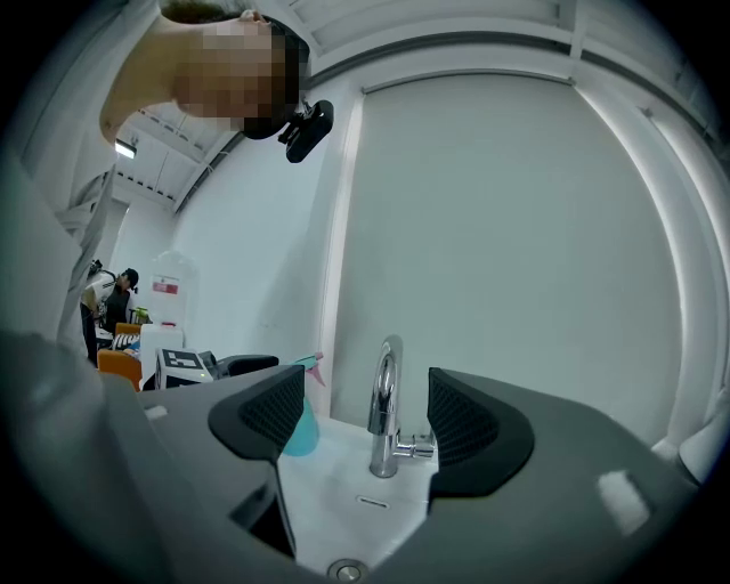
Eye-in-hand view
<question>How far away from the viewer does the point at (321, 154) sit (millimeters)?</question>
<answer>526mm</answer>
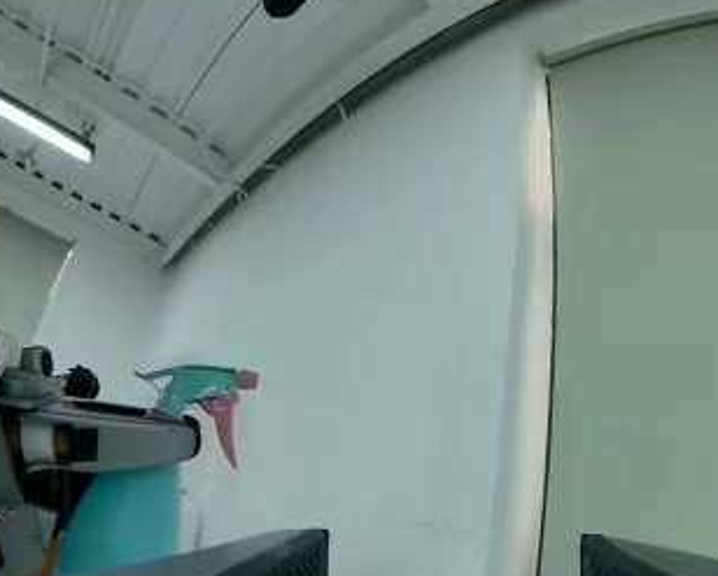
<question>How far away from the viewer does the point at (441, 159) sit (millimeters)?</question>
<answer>999mm</answer>
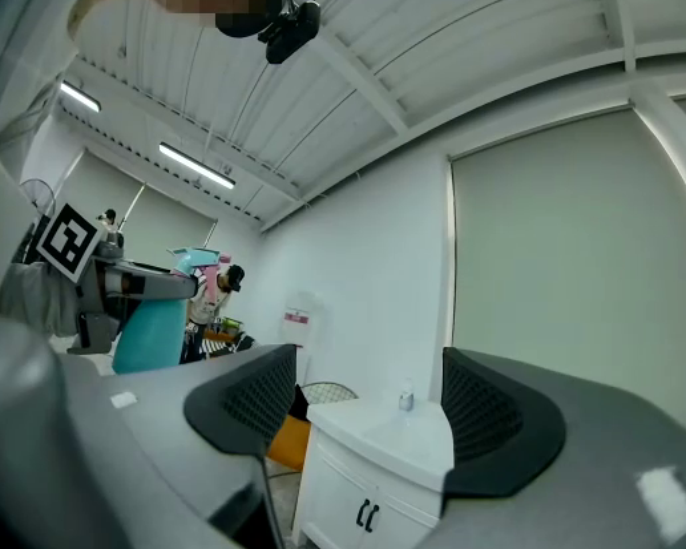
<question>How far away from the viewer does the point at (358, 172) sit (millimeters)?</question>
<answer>2126mm</answer>
